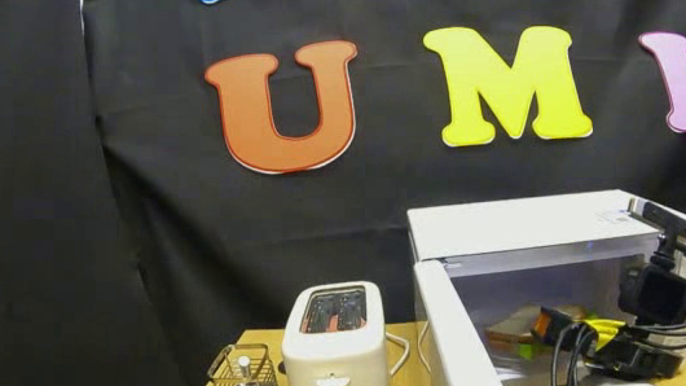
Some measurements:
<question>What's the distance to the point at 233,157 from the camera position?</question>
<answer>Roughly 81.8 cm.</answer>
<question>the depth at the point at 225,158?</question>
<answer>Roughly 81.6 cm.</answer>
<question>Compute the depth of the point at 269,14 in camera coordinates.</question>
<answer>Roughly 81.7 cm.</answer>
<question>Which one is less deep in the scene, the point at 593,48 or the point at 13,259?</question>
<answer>The point at 13,259.</answer>
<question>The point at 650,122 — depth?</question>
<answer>Roughly 76.4 cm.</answer>
